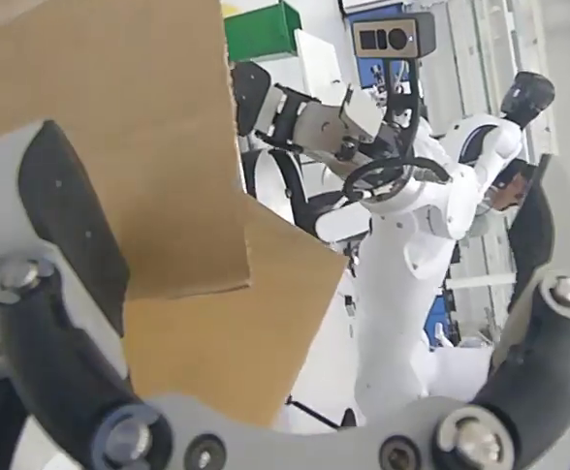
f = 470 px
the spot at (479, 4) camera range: 707.9 cm
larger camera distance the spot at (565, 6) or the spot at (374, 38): The spot at (565, 6)
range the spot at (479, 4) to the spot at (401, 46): 830.2 cm
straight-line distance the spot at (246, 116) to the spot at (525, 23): 851.6 cm
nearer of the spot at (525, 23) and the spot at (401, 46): The spot at (401, 46)
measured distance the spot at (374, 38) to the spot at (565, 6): 865.1 cm
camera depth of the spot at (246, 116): 35.5 cm
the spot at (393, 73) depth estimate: 38.4 cm
